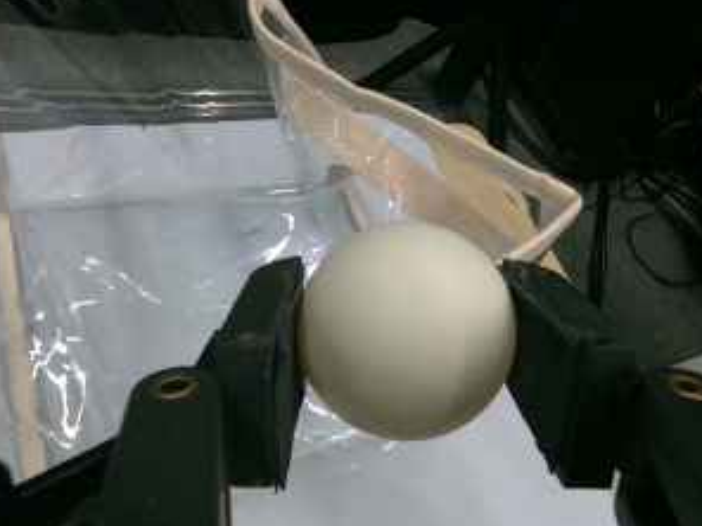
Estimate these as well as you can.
Comparing the point at column 470, row 48 and the point at column 273, row 148, the more distant object is the point at column 470, row 48.
The nearer to the camera, of the point at column 603, row 299 and the point at column 107, row 226, is the point at column 107, row 226.
Relative to the camera, the point at column 629, row 138 sits at a depth of 58 inches.
The z-distance from the camera to the point at column 392, row 524 is 12 inches.
The depth at the point at column 43, row 370 is 11 inches.
